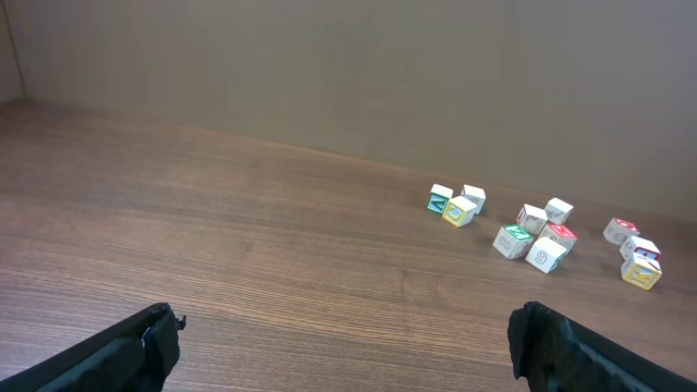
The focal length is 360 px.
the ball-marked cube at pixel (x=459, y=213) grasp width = 4 cm
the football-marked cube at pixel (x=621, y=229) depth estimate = 53 cm
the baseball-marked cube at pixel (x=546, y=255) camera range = 43 cm
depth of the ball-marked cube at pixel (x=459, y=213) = 49 cm
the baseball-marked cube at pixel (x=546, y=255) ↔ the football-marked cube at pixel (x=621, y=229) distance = 19 cm
